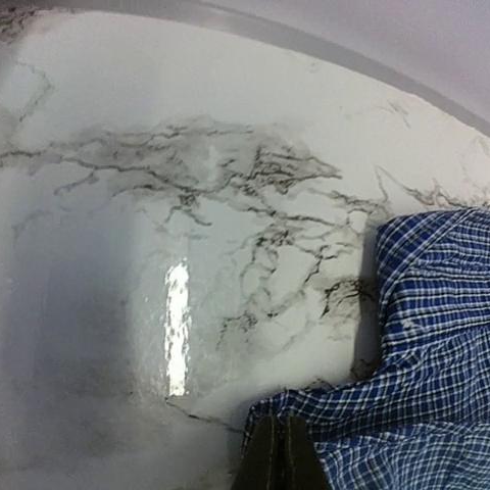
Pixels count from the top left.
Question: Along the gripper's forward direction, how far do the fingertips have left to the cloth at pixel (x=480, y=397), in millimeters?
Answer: It's 38 millimeters.

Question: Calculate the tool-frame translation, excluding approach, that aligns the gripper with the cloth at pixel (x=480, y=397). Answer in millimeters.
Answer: Shift 101 millimeters right and 40 millimeters down.

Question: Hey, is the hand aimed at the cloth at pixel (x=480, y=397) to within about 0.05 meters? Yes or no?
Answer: No

